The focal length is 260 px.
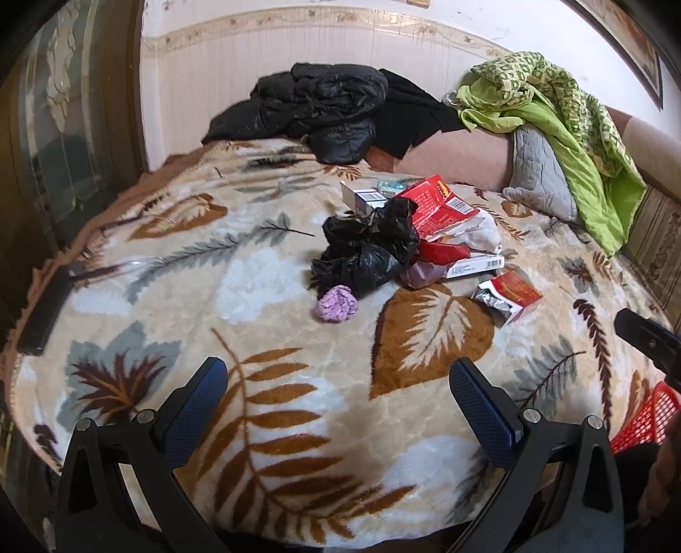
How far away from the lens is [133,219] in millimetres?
331

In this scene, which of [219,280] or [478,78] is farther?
[478,78]

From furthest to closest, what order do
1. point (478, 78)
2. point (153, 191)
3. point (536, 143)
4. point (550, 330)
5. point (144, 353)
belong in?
point (478, 78) > point (536, 143) > point (153, 191) > point (550, 330) > point (144, 353)

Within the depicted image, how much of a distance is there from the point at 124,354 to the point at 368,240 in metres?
0.243

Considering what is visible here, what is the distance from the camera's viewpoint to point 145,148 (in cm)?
74.9

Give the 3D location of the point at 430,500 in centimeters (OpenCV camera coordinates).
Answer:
(5.9, 14.2, 11.9)

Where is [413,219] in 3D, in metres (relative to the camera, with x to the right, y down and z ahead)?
(0.073, -0.063, 0.243)

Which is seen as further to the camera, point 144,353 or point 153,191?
point 153,191

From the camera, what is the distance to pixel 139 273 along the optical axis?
0.238m

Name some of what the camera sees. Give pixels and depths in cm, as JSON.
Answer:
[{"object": "leaf-print blanket", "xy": [297, 425], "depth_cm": 15.0}, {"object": "crumpled black plastic bag", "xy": [365, 251], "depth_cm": 22.3}, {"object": "little purple wad", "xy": [336, 303], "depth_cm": 21.5}, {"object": "torn red box", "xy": [438, 204], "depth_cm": 25.6}]

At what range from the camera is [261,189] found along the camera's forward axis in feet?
1.469

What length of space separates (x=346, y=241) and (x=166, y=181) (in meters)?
0.487

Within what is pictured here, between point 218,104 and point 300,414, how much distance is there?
108.0cm

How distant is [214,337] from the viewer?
0.189 metres

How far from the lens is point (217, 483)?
114 mm

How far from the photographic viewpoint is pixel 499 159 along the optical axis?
64.5 cm

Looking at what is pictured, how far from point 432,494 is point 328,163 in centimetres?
63.6

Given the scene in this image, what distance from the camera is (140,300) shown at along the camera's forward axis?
0.208 metres
